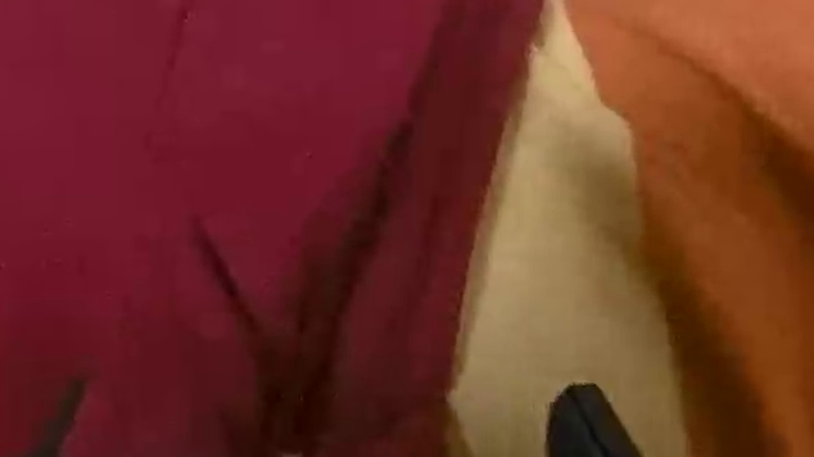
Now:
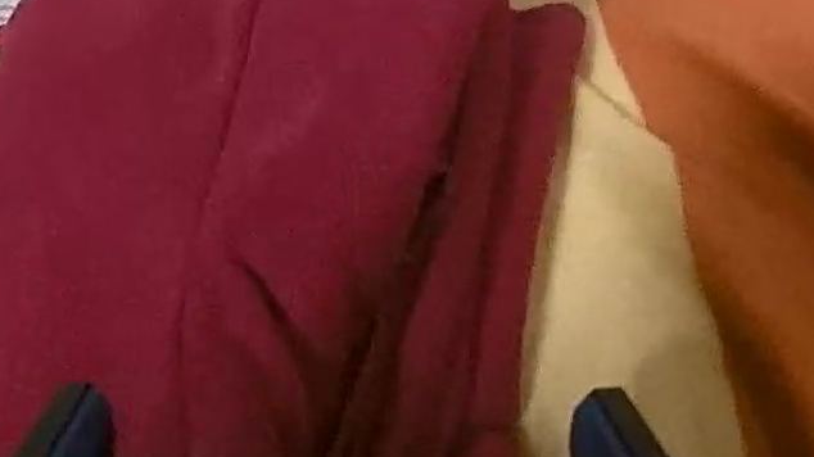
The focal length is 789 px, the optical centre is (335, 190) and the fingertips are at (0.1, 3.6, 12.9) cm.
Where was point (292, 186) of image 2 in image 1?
[248, 134]
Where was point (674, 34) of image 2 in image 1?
[641, 16]
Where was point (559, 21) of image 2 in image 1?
out of view
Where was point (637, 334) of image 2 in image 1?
[584, 317]
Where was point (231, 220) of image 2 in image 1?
[177, 164]
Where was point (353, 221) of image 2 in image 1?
[316, 180]
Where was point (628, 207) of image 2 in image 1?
[581, 185]
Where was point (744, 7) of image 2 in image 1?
out of view
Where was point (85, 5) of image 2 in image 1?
out of view
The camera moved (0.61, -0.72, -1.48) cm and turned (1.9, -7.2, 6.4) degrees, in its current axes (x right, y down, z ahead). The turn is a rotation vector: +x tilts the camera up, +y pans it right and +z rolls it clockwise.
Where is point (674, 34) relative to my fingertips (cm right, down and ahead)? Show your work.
In image 1: (641, 16)
Lens distortion: too large to triangulate
Estimated depth: about 20.2 cm
Right of the camera: about 9.4 cm
Down from the camera: about -4.4 cm
From the fingertips = (right, down, depth) - fingertips = (9.4, -4.4, 20.2) - (0.1, 3.6, 12.9) = (9.3, -8.0, 7.3) cm
If I closed now, would that point be between the fingertips? no
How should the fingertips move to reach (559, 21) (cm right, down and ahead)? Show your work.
In image 1: out of view, so can't triangulate
Estimated depth: about 21.2 cm
Right of the camera: about 6.3 cm
Down from the camera: about -4.8 cm
From the fingertips = (right, down, depth) - fingertips = (6.3, -4.8, 21.2) - (0.1, 3.6, 12.9) = (6.2, -8.4, 8.3) cm
If I closed now, would that point be between the fingertips? no
